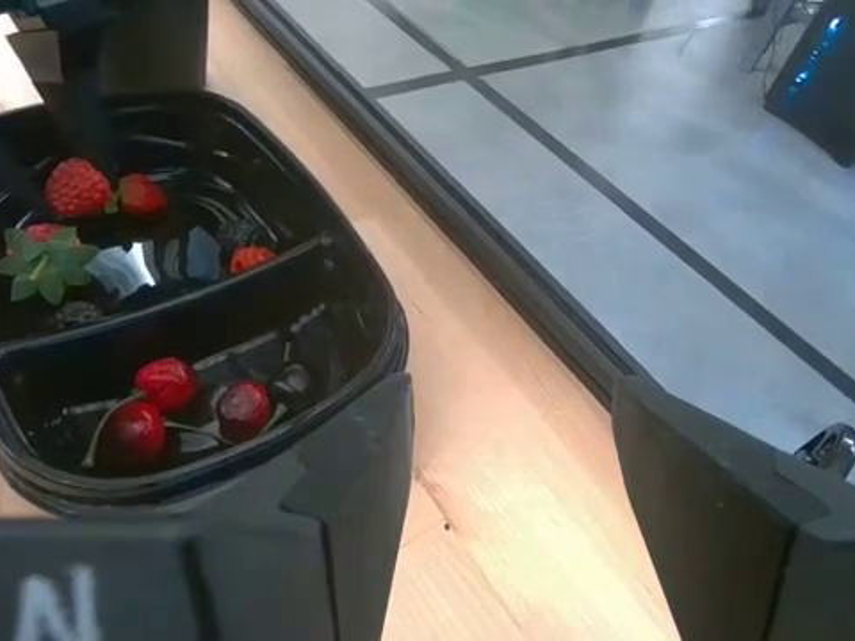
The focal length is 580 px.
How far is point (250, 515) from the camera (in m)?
0.056
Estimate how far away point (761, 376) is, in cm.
149.8
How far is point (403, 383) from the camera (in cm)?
10.0
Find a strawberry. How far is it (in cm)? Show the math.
Pixel: (79, 189)
Edge pixels: (74, 158), (80, 215)
Size in pixels = sqrt((80 - 74)^2 + (215 - 158)^2) = 57 px
True size: about 2.6 cm
Distance from the camera = focal length * true size / size in pixels = 580 * 2.6 / 57 = 26.5 cm
